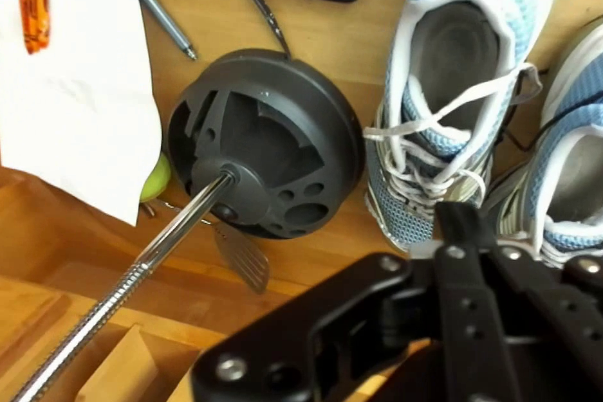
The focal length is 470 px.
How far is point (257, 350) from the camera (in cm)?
9.0
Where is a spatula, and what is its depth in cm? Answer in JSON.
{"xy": [243, 258], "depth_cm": 55.5}
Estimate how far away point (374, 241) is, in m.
0.49
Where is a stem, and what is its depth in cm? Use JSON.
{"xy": [139, 271], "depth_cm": 28.4}
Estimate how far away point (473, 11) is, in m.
0.27
